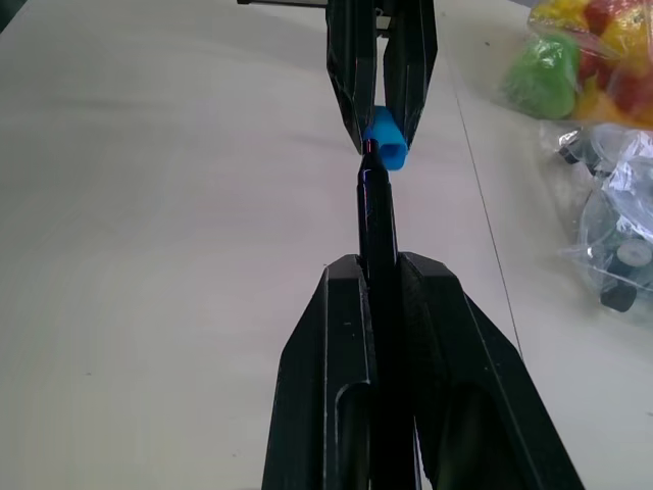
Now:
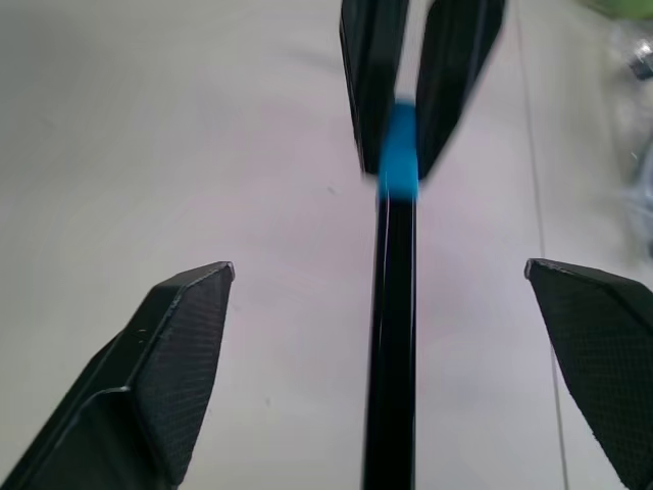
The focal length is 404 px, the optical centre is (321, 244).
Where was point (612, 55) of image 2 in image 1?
[543, 145]
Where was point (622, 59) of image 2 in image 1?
[553, 148]
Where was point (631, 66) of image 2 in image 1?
[560, 153]
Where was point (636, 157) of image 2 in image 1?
[576, 223]
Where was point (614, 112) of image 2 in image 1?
[553, 189]
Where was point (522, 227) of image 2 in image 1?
[487, 285]
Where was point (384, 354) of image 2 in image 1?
on the gripper
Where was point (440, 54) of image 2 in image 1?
on the gripper
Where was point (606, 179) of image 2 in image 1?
[555, 242]
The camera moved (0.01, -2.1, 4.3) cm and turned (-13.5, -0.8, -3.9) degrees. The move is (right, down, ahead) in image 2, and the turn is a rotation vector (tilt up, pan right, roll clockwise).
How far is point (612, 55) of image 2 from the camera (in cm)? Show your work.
Match in image 1: (543, 145)
Lens distortion: small
Without the rotation = (543, 145) rotated by (13.5, 0.8, 3.9) degrees = (581, 52)
Disparity in x = 581 - 612 = -31 px
Pixels from centre = 581 - 321 = 260 px
Depth = (focal length * move right - pixels from centre * move ahead) / disparity = (404 * 0.01 - 260 * 4.3) / (-31) = (4.04 - 1118) / (-31) = -1113.96 / (-31) = 35.9 cm
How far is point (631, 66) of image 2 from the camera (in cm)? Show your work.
Match in image 1: (560, 153)
Lens distortion: small
Without the rotation = (560, 153) rotated by (13.5, 0.8, 3.9) degrees = (597, 63)
Disparity in x = 597 - 631 = -34 px
Pixels from centre = 597 - 321 = 276 px
Depth = (focal length * move right - pixels from centre * move ahead) / disparity = (404 * 0.01 - 276 * 4.3) / (-34) = (4.04 - 1186.8) / (-34) = -1182.76 / (-34) = 34.8 cm
